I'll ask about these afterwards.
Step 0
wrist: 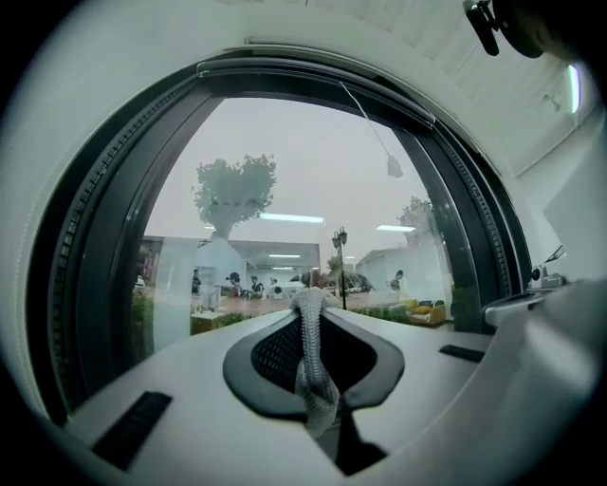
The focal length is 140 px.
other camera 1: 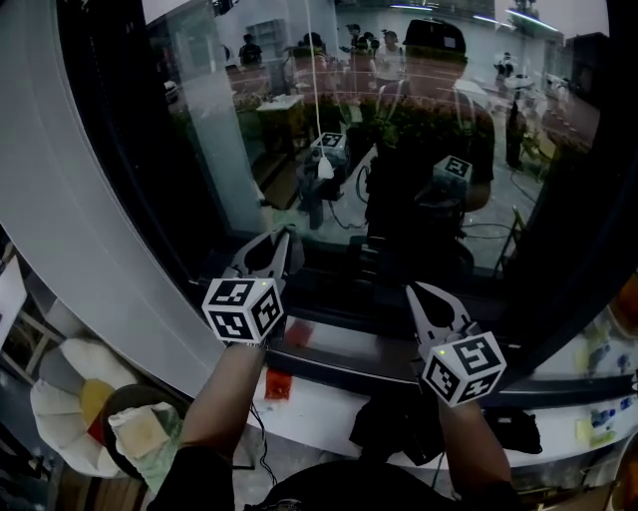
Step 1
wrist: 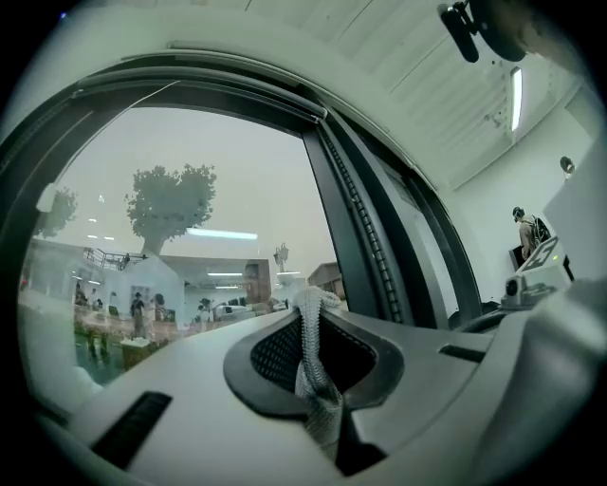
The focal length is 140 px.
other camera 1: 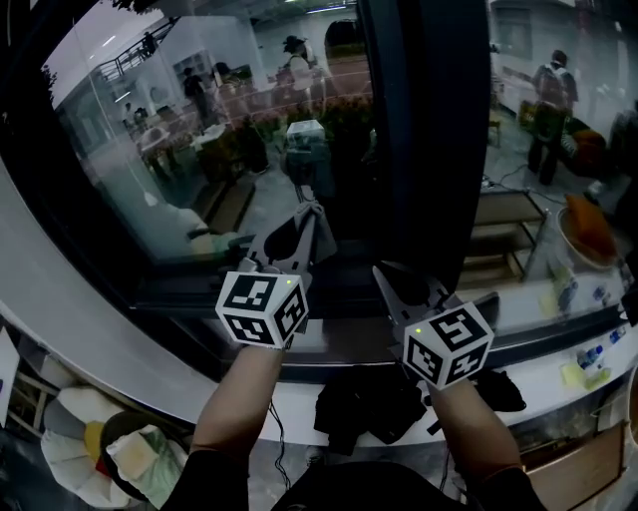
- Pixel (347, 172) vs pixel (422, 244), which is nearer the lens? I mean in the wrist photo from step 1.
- Pixel (422, 244)
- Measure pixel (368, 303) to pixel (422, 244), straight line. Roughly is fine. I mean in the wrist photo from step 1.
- About 13 centimetres
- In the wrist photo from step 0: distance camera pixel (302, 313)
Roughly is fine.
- About 10 centimetres
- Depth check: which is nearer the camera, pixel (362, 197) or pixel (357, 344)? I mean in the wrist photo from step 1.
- Pixel (357, 344)
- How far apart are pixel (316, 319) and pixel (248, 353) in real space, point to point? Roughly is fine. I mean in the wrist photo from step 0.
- About 5 centimetres
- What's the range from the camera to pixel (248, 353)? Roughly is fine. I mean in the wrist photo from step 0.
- About 5 centimetres
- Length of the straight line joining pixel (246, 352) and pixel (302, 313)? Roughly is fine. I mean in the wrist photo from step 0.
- About 5 centimetres
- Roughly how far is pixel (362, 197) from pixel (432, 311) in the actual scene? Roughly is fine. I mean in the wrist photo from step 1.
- About 20 centimetres
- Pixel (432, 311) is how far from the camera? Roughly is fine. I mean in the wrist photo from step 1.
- About 14 centimetres
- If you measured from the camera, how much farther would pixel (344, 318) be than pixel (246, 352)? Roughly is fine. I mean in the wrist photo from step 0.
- About 3 centimetres
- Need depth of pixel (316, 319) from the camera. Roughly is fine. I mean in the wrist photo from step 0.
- About 10 centimetres
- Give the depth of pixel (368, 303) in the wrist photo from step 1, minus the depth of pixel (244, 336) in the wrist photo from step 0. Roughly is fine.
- 11 centimetres
